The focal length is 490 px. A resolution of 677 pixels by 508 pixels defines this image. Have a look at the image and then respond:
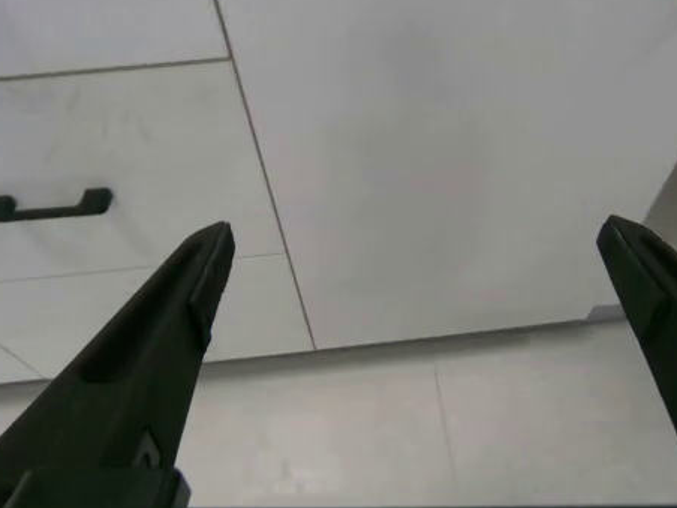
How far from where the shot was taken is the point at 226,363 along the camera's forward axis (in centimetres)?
80.3

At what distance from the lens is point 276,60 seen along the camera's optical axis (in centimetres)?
34.1

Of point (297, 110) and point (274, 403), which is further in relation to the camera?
point (274, 403)

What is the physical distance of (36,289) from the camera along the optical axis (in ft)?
1.773

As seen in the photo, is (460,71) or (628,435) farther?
(628,435)

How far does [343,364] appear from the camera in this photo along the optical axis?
0.785 meters

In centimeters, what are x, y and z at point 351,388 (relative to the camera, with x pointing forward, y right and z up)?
(75.9, 2.1, -20.9)

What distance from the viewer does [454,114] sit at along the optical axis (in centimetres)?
38.4

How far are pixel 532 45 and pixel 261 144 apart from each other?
215mm

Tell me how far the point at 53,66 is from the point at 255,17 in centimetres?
13.7

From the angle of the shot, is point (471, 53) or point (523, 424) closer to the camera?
point (471, 53)

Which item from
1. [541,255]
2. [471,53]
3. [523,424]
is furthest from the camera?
[523,424]

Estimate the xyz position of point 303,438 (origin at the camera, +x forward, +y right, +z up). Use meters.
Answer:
(0.717, -0.050, -0.268)

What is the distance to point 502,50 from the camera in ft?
1.118

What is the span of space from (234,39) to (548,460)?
65.5 cm

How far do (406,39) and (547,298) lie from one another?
1.391ft

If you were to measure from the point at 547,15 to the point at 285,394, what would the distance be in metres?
0.620

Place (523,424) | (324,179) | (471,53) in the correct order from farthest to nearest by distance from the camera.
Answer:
(523,424) > (324,179) > (471,53)

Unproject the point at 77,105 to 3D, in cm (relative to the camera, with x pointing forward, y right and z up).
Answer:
(36.5, -18.2, 10.4)

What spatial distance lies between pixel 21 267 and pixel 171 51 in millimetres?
304

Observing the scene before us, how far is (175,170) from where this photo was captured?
41.6 cm

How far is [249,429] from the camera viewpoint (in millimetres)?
735

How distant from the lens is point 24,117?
0.371 metres
